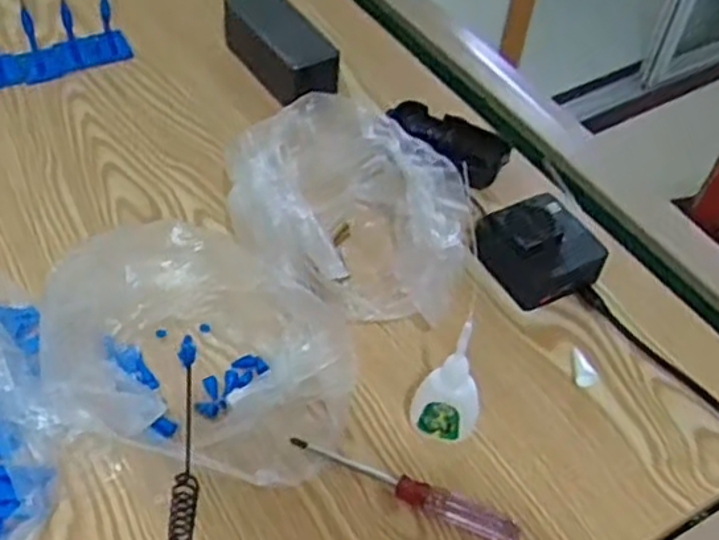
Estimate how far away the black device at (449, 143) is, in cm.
71.5
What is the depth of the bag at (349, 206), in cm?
62.0
